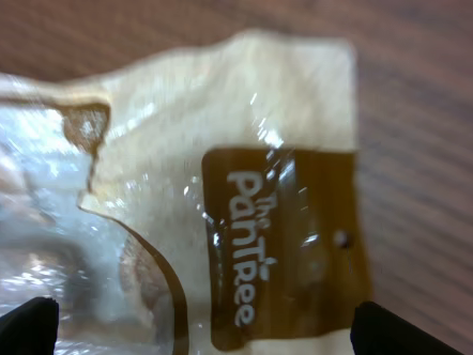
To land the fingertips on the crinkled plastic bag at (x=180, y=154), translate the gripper 11 millimeters left, 27 millimeters up and 59 millimeters forward.
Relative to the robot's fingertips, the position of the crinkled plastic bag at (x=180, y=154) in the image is higher.
